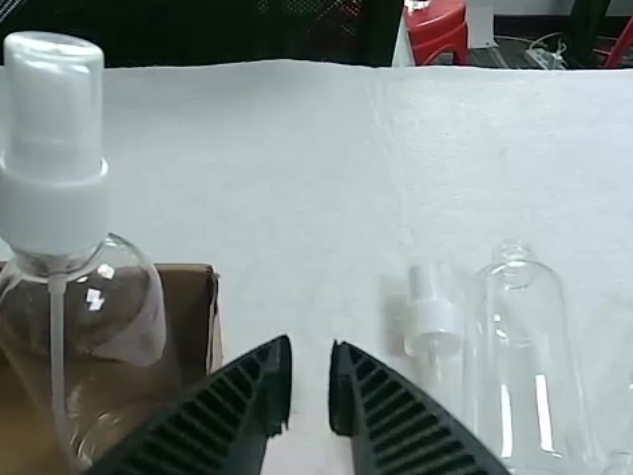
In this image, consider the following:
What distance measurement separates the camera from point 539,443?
22.2cm

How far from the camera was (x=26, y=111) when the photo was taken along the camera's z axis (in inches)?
4.81

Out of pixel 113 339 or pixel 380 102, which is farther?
pixel 380 102

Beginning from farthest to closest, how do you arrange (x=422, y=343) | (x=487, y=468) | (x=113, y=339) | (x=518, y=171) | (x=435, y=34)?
(x=435, y=34) → (x=518, y=171) → (x=422, y=343) → (x=113, y=339) → (x=487, y=468)

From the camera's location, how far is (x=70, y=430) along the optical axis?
17.2 cm

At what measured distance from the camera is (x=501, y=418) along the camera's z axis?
0.23m

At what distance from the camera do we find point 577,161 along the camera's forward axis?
357 mm

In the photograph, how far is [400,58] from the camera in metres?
0.62

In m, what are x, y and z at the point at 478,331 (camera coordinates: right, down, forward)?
(0.071, 0.041, 0.260)

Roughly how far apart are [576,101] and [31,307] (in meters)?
0.37

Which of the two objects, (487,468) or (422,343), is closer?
(487,468)

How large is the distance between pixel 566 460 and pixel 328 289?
11.9 centimetres

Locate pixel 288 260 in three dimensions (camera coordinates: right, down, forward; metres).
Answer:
(-0.013, 0.011, 0.288)

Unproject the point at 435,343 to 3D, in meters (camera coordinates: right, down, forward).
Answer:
(0.050, 0.044, 0.251)

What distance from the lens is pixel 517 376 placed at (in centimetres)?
24.4

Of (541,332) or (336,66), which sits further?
(336,66)

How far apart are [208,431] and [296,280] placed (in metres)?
0.18

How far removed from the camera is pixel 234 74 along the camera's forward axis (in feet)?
1.35

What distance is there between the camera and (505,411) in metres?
0.23

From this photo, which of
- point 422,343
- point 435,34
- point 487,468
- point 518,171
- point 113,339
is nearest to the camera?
point 487,468

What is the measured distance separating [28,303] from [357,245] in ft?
0.58

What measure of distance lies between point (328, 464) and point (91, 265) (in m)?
0.12

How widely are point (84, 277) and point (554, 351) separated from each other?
19.4 cm
